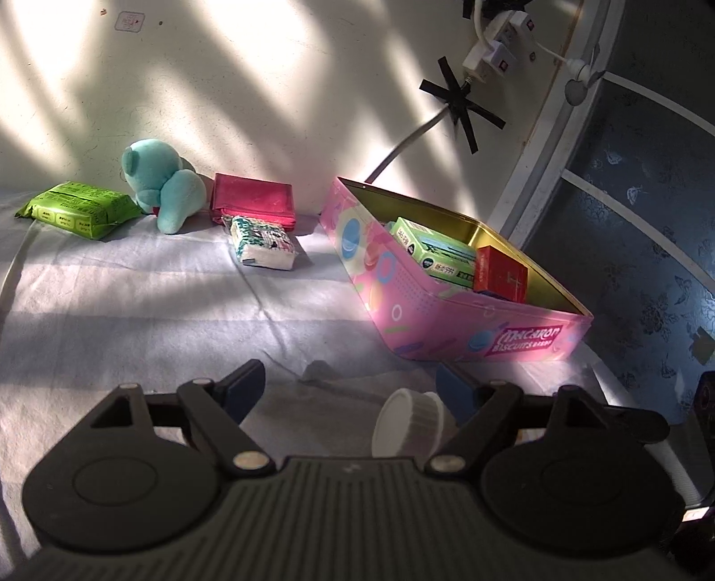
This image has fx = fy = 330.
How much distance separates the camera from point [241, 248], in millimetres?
Approx. 291 millimetres.

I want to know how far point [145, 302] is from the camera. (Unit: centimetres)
Approx. 20.9 centimetres.

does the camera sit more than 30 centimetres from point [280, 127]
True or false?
True.

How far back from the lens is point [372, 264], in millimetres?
Approx. 317 millimetres.

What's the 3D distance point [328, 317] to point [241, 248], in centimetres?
Approx. 10.1 centimetres.

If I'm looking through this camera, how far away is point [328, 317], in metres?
Approx. 0.278 metres.

